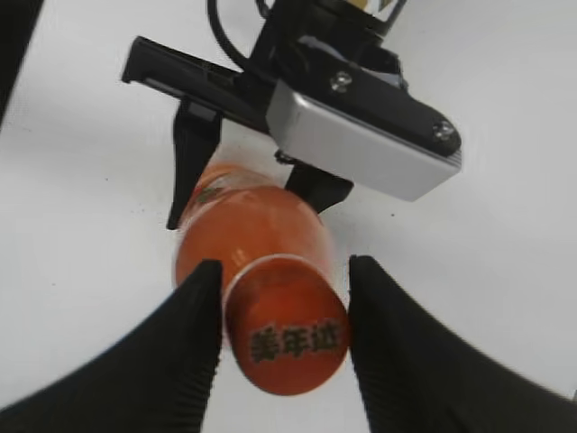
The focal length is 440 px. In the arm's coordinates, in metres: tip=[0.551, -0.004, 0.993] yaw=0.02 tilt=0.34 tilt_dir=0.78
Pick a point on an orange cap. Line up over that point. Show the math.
Orange cap: at (287, 330)
Going straight down, the gripper lands at: (286, 293)
Offset right in the picture ≈ -0.005 m
Offset up in the picture ≈ -0.001 m
Picture right, in the arm's axes = (cos(yaw), sin(yaw)) = (cos(0.02), sin(0.02)) = (1.000, 0.020)
Picture up, in the arm's axes = (-sin(yaw), cos(yaw)) = (-0.020, 1.000)
Move = offset right × picture right + offset up × picture up = -0.005 × (1.000, 0.020) + (-0.001) × (-0.020, 1.000) = (-0.005, -0.001) m
New position = tip + move = (0.551, -0.004) + (-0.005, -0.001) = (0.546, -0.005) m
Distance to move = √((-0.005)² + (-0.001)²) = 0.005 m
Lined up already (within 0.02 m)? 0.005 < 0.02, so yes
